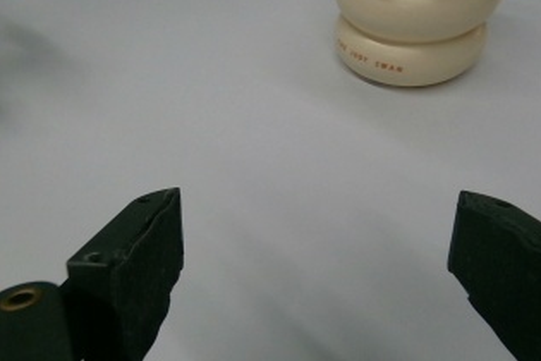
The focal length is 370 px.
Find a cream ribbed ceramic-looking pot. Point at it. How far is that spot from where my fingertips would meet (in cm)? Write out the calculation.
Where the fingertips would meet: pixel (309, 204), depth ≈ 11.2 cm
Cream ribbed ceramic-looking pot: pixel (409, 28), depth ≈ 21.3 cm
Forward = object depth − fingertip depth = 21.3 − 11.2 = 10.1 cm
Right of the fingertips ≈ 6.6 cm
Down from the fingertips ≈ -9.4 cm
Total distance = √(forward² + right² + down²) = √(10.1² + 6.6² + (-9.4)²) = 15.3 cm
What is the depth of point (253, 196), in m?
0.205
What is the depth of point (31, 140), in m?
0.259
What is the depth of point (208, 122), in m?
0.250
